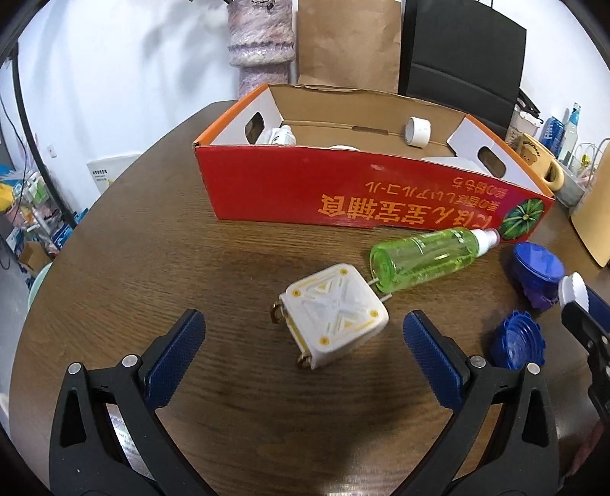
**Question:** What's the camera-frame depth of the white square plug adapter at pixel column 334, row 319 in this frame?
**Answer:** I'd estimate 10.2 centimeters.

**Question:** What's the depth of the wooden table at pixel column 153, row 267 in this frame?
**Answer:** I'd estimate 15.6 centimeters.

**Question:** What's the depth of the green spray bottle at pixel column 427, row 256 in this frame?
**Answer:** I'd estimate 13.1 centimeters.

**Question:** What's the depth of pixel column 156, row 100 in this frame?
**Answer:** I'd estimate 48.9 centimeters.

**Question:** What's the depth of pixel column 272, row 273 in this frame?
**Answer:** I'd estimate 15.6 centimeters.

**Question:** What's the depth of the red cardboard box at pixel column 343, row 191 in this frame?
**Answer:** I'd estimate 15.6 centimeters.

